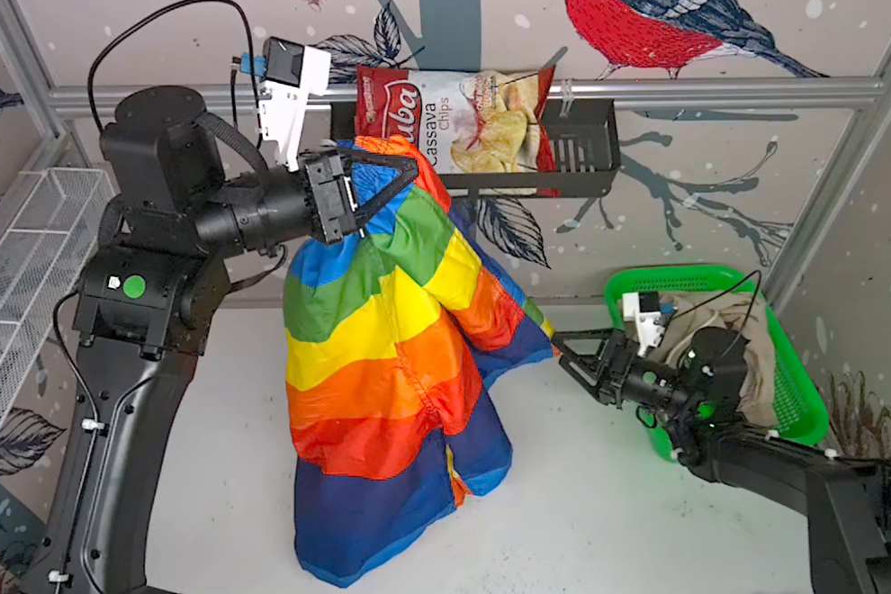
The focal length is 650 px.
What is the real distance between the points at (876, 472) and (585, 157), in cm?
59.9
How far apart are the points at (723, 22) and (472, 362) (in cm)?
63.5
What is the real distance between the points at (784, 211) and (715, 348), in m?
0.565
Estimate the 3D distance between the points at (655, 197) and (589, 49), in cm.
29.8
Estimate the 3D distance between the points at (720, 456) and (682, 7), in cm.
62.7
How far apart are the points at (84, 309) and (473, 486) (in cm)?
52.9
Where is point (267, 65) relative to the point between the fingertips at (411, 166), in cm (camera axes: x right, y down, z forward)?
-10.4, -5.4, -7.2
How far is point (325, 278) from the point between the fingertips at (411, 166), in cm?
13.8
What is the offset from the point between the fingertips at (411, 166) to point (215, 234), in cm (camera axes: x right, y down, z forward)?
-14.3, 7.0, -6.9
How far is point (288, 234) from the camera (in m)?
0.509
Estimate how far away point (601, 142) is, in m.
0.962
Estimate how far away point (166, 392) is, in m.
0.439
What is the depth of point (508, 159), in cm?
90.8
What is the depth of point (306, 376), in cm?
71.7
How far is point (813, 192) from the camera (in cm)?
110.7
